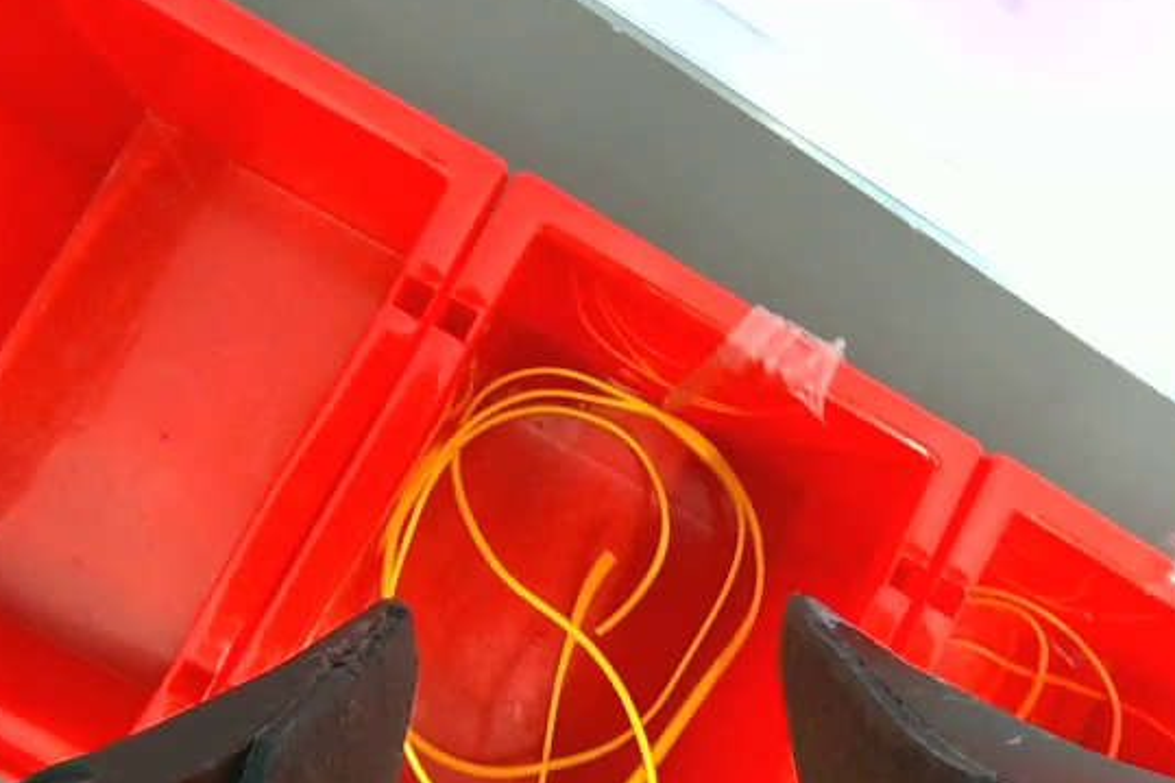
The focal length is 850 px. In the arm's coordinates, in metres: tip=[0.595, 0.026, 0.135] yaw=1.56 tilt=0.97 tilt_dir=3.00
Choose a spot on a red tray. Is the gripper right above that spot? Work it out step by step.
Red tray: pixel (173, 241)
Spot straight below the gripper: (539, 605)
Offset right in the image ≈ -0.104 m
Offset up in the image ≈ 0.105 m
Image right, in the arm's axes = (cos(yaw), sin(yaw)) = (cos(1.56), sin(1.56)) = (0.011, 1.000)
Image up, in the arm's axes = (-sin(yaw), cos(yaw)) = (-1.000, 0.011)
Move = offset right · image right + offset up · image up = -0.104 · (0.011, 1.000) + 0.105 · (-1.000, 0.011) = (-0.106, -0.103) m
Goal = tip + move = (0.595, 0.026) + (-0.106, -0.103) = (0.489, -0.077) m
Length of the move = √((-0.106)² + (-0.103)²) = 0.148 m
Lined up (within 0.02 m)? 0.148 ≥ 0.02, so no
